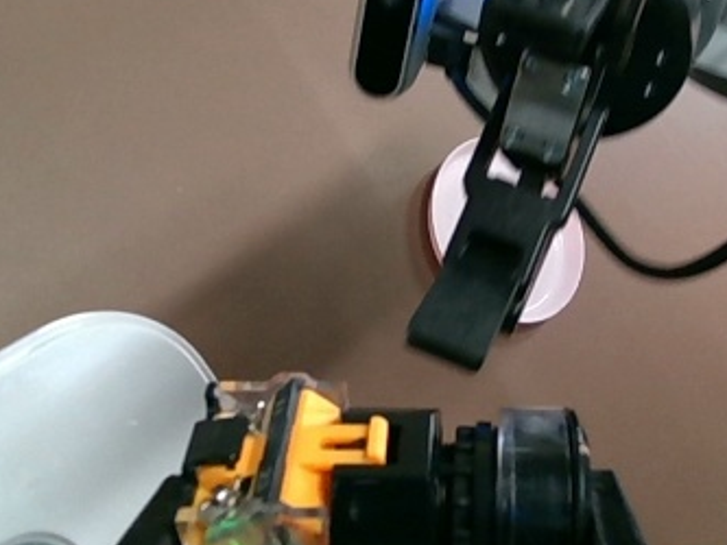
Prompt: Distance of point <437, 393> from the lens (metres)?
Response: Depth: 0.742m.

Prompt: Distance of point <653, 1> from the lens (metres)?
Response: Depth: 0.283m.

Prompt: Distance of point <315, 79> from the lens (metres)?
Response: Depth: 0.758m.

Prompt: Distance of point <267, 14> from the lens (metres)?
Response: Depth: 0.750m.

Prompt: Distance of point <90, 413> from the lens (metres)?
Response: Depth: 0.446m.

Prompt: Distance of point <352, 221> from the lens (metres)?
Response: Depth: 0.742m.

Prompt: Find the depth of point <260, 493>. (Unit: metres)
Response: Around 0.138m.

